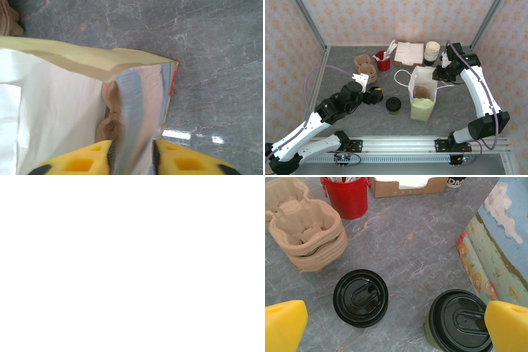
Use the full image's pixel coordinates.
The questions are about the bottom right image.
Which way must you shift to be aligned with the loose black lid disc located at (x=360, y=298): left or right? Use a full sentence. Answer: Horizontally, the loose black lid disc located at (x=360, y=298) is offset from the gripper to the left.
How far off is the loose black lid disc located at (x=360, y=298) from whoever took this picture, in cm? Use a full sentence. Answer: The distance from the camera to the loose black lid disc located at (x=360, y=298) is 30.8 cm.
